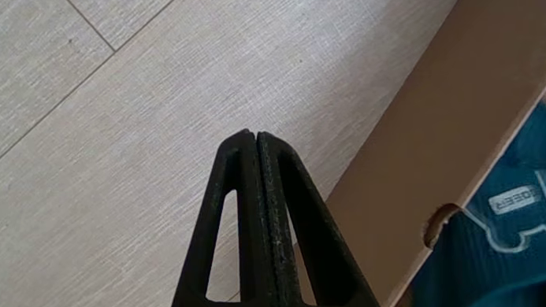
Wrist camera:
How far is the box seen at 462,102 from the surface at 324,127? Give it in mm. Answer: 106 mm
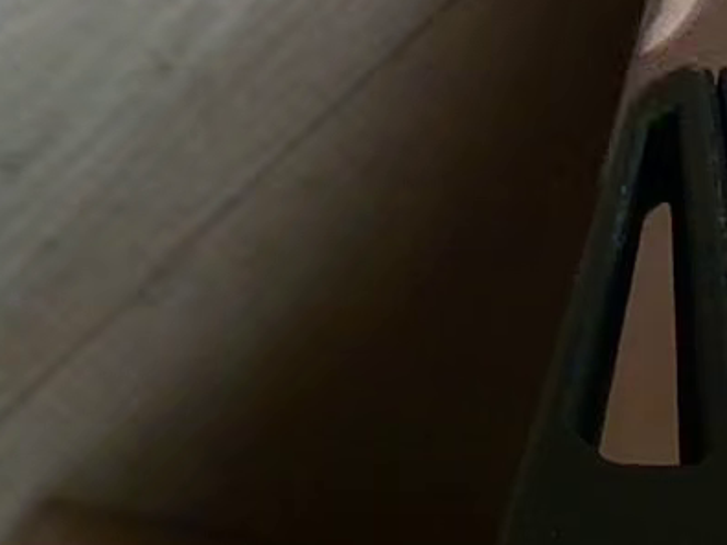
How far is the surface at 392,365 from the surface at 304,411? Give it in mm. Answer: 25 mm
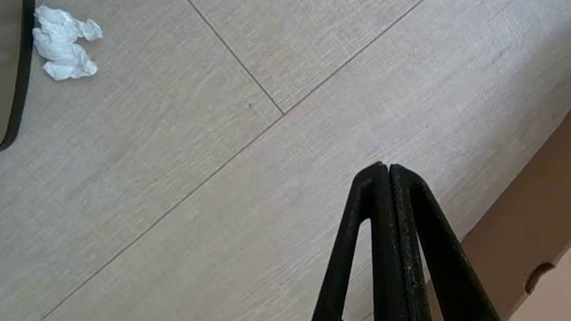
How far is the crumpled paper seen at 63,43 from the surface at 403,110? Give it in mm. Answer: 302 mm
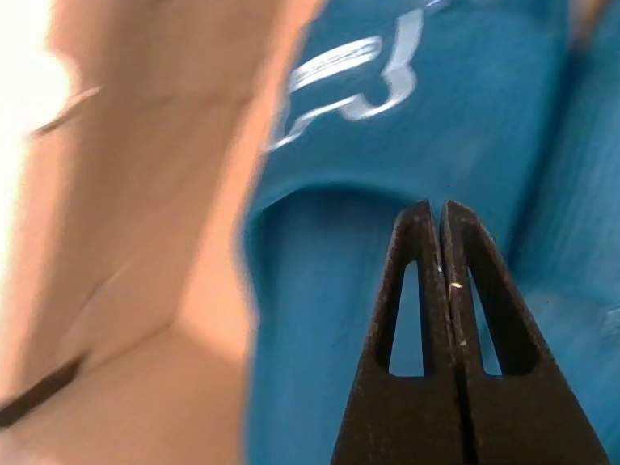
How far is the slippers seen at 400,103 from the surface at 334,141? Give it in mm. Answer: 23 mm
